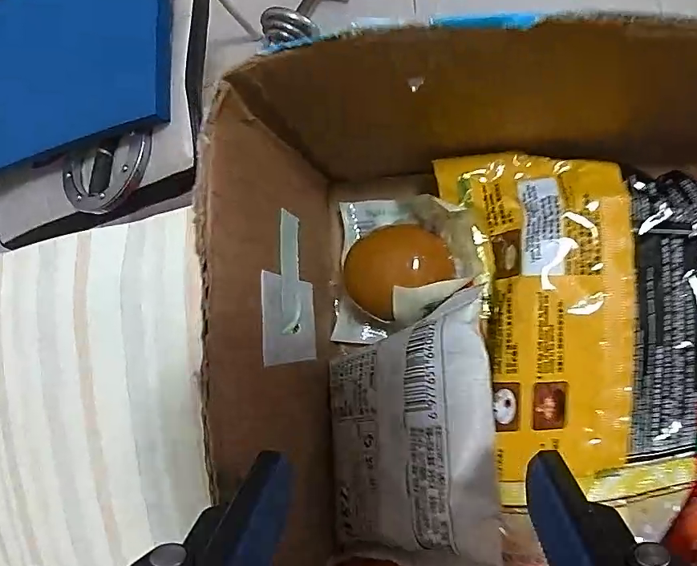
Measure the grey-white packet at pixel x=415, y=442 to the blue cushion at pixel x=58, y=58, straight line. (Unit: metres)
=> roughly 0.659 m
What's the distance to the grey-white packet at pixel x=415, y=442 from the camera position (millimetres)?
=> roughly 148 mm
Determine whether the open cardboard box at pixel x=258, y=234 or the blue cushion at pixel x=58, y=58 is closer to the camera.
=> the open cardboard box
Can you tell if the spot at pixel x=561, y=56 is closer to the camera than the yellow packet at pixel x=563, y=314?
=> yes
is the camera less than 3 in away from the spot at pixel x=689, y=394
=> no
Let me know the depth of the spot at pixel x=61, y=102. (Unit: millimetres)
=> roughly 530 mm
